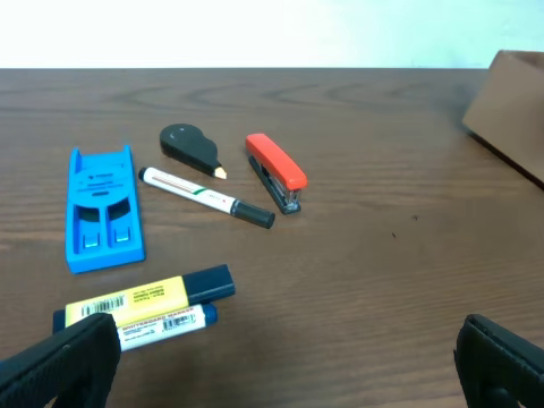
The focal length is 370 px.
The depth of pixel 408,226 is 34 centimeters.
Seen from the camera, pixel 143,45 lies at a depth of 55 centimeters.
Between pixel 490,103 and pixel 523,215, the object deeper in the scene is pixel 490,103.
